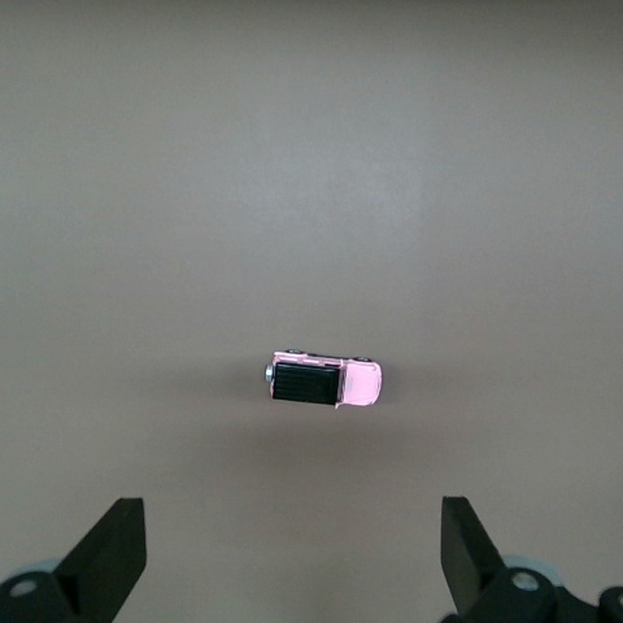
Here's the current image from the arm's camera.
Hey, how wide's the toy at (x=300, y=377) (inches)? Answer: Maybe 2.0 in.
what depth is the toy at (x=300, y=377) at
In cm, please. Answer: Roughly 55.1 cm from the viewpoint.
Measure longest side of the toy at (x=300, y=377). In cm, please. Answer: It's about 13.2 cm long.
